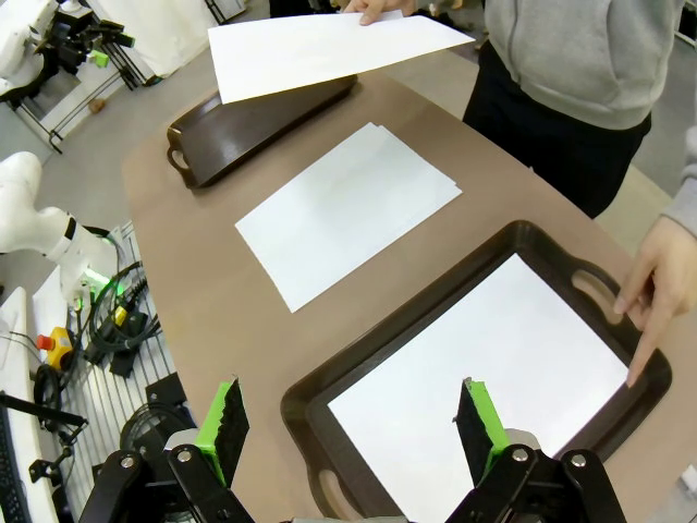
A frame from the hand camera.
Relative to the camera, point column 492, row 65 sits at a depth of 0.630 metres.
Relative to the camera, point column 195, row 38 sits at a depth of 3.083 metres.
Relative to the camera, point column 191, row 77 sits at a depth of 2.882 metres.
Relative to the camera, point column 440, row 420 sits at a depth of 0.407 metres.
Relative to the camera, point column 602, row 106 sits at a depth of 0.461 metres.
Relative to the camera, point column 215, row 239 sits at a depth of 0.637 metres.
